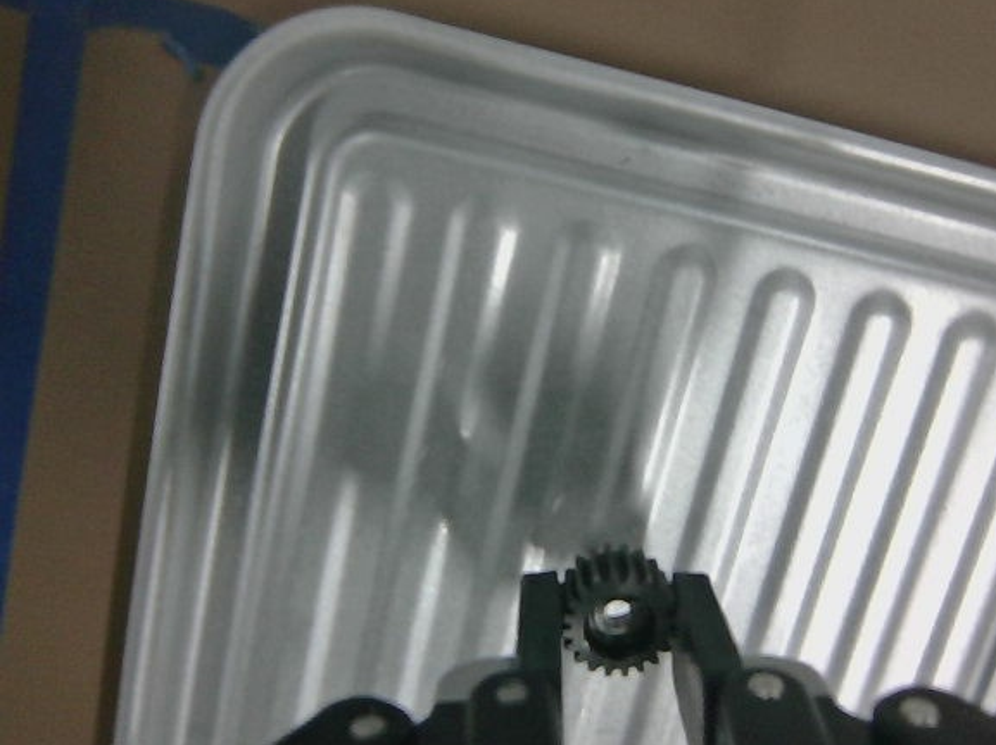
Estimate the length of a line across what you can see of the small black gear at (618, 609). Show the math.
True size ≈ 2.1 cm
Edge pixels: (618, 547), (618, 669)
Apparent size = 669 - 547 = 122 px
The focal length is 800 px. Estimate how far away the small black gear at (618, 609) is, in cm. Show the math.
Distance from the camera = focal length · true size / apparent size = 800 · 2.1 / 122 = 13.8 cm
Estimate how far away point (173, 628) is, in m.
0.166
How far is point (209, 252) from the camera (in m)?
0.150
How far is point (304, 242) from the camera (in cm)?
15.2
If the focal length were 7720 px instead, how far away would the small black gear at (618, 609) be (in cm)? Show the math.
Distance from the camera = focal length · true size / apparent size = 7720 · 2.1 / 122 = 132.9 cm
